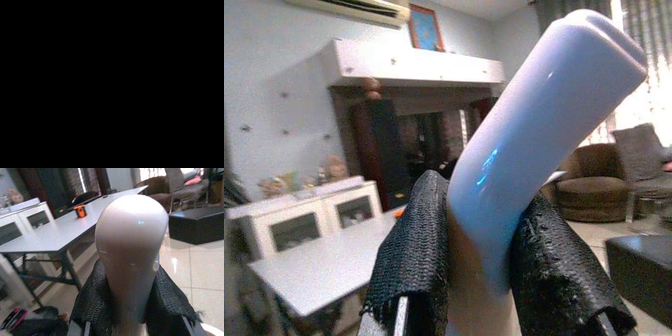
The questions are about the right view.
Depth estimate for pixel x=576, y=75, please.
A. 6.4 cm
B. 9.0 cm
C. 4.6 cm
A
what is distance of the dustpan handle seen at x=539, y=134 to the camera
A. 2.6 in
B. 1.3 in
A
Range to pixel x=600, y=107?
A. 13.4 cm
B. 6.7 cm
B
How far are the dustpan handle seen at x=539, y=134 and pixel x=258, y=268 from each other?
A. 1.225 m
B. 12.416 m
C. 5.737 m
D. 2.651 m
A
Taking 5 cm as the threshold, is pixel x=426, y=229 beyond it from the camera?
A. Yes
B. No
A
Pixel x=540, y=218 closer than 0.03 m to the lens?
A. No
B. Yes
A
